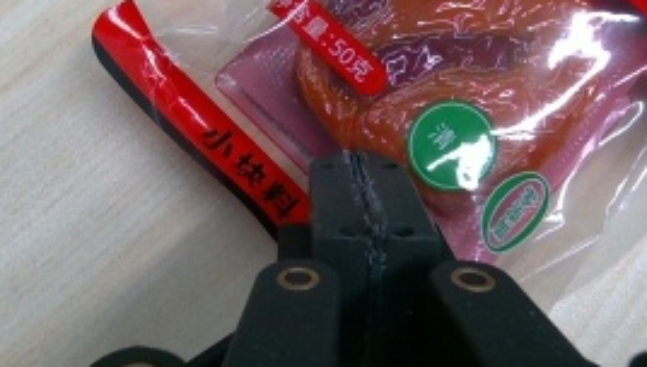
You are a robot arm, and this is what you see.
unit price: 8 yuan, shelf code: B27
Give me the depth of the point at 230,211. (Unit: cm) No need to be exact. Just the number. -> 12
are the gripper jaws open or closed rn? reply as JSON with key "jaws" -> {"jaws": "closed"}
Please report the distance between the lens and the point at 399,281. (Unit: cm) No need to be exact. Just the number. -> 8
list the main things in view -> black gripper, clear plastic food packet, light wood-look surface
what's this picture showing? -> A black gripper is over a clear plastic food packet with red and green labels, lying on a light wood-look surface.
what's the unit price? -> The unit price is 8 yuan.
